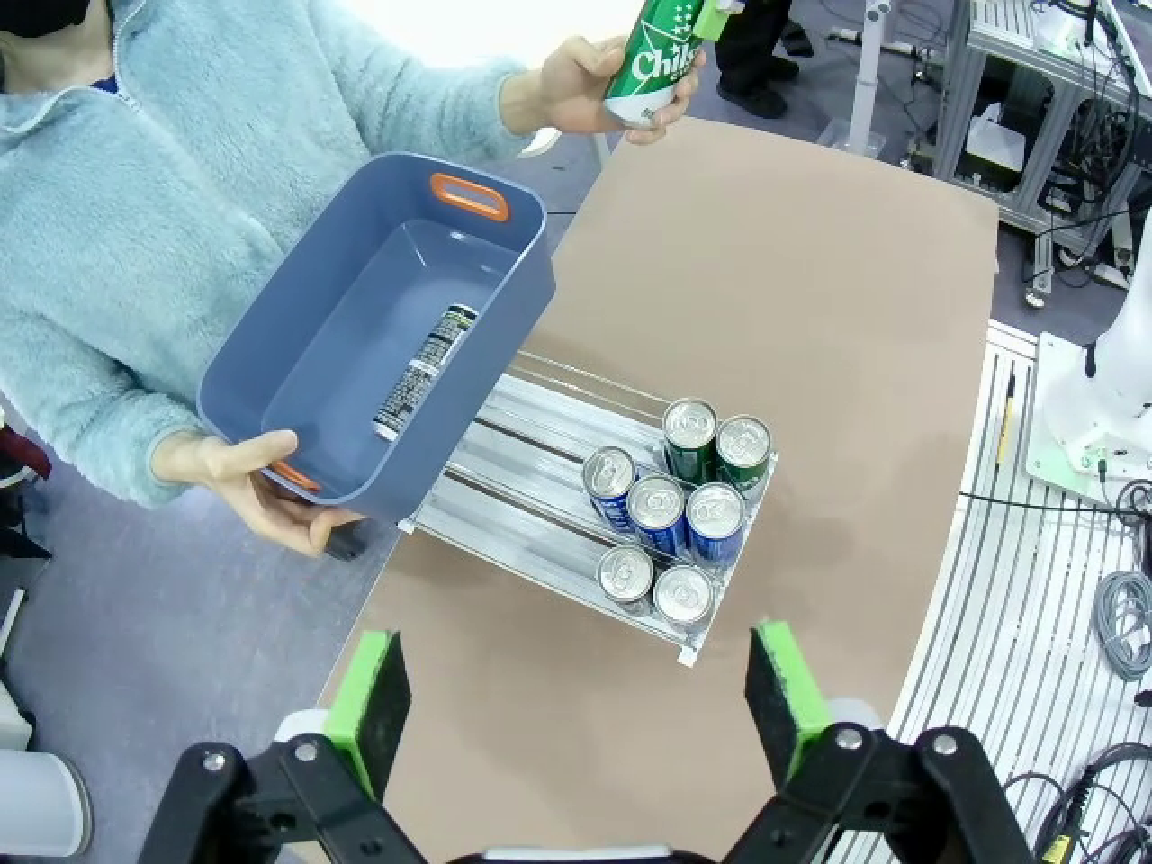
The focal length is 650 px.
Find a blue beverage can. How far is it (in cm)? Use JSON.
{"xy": [657, 495], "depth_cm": 57.2}
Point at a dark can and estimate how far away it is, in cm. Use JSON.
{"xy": [609, 468], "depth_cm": 59.4}
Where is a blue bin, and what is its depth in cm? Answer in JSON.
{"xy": [422, 234], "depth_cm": 59.0}
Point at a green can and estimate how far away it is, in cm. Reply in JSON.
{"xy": [661, 49], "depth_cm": 41.7}
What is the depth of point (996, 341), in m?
0.85
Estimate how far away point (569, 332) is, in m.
0.83
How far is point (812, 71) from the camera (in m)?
2.21
